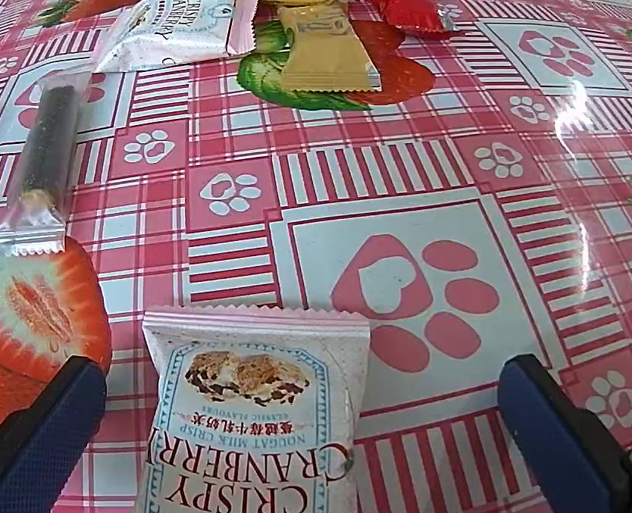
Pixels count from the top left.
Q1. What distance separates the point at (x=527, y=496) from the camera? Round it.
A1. Around 10 centimetres.

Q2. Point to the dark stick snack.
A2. (x=47, y=160)

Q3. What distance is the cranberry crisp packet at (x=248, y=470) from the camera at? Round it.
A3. Around 8 centimetres.

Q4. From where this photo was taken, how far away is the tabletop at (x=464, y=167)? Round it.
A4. Around 16 centimetres.

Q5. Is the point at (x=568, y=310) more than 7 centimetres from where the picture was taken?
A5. Yes.

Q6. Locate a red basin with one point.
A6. I can't answer that: there isn't a red basin in the photo.

